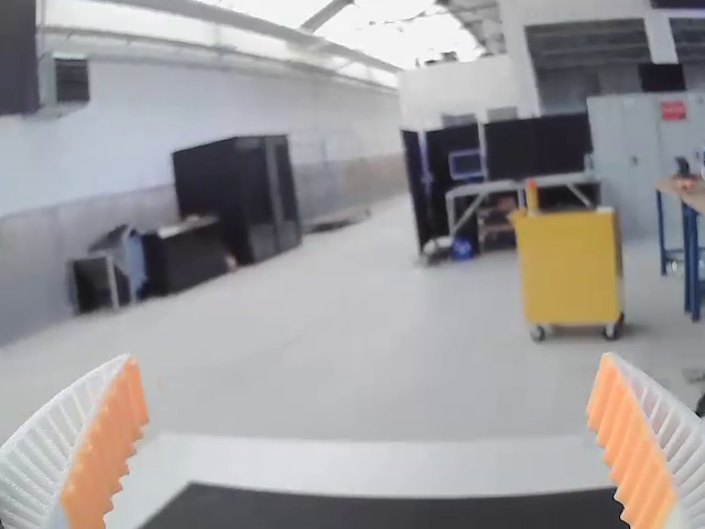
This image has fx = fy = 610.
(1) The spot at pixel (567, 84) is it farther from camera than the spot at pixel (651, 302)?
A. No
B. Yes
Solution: B. Yes
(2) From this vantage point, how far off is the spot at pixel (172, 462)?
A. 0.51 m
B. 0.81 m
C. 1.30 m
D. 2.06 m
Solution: C. 1.30 m
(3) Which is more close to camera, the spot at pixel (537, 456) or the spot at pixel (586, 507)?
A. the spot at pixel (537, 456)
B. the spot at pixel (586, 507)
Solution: B. the spot at pixel (586, 507)
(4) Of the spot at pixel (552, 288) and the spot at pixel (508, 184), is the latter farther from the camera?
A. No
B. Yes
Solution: B. Yes
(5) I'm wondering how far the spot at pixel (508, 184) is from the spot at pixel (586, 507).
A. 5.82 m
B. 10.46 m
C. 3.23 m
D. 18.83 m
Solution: A. 5.82 m
